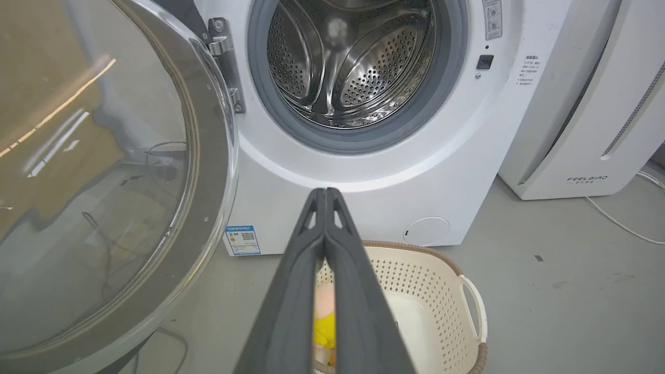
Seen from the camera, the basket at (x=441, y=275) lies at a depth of 0.495 m.
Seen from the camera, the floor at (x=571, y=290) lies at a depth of 0.576 m.
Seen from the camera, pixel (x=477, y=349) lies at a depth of 0.362 m.
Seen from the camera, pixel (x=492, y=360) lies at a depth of 0.472 m.
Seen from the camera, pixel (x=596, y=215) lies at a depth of 0.756 m.
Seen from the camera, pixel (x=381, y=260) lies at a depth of 0.539 m.
